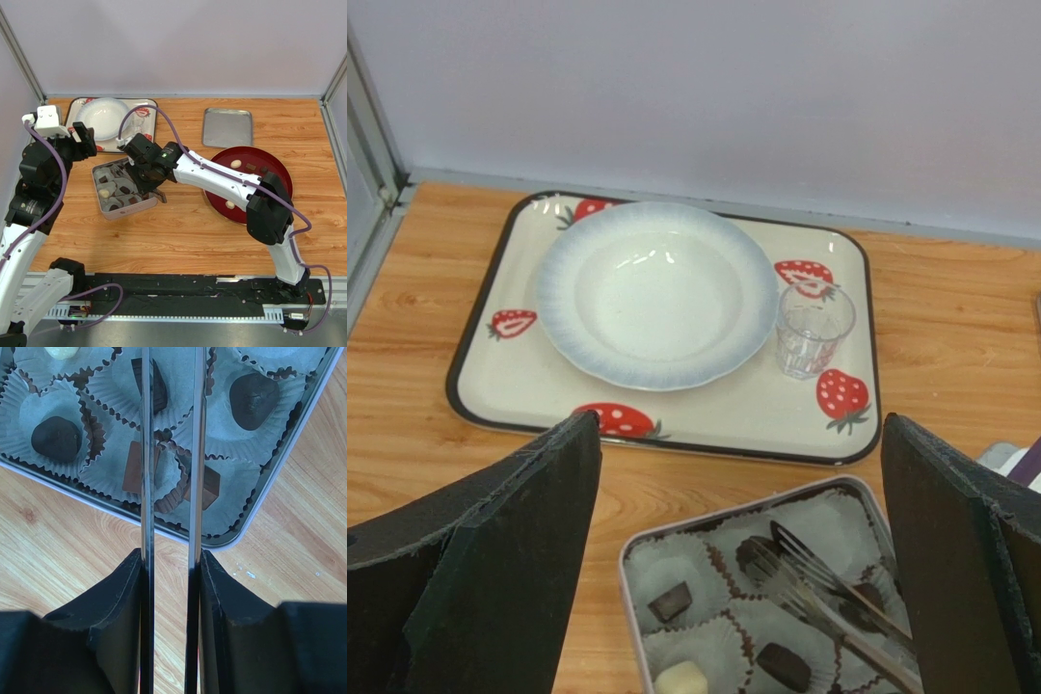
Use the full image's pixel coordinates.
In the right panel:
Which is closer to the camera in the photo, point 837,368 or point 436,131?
point 837,368

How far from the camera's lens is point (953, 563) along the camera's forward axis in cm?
9.4

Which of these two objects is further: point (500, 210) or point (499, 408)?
point (500, 210)

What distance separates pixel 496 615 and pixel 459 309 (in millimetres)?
521

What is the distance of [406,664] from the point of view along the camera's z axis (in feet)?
0.22

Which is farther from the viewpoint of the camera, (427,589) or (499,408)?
(499,408)

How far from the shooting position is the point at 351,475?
0.48m

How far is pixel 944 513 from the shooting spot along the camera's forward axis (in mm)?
99

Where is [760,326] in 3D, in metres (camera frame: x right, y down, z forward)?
(0.058, -0.018, 0.537)

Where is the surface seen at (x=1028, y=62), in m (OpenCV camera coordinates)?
(0.299, -0.255, 0.536)

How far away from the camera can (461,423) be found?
508mm

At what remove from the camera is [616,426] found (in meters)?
0.51

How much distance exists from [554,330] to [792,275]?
24.2 cm

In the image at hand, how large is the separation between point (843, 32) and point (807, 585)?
17.87 inches

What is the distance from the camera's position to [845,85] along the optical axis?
22.51 inches

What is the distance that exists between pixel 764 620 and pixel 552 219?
41.9 cm

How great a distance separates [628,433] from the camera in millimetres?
509
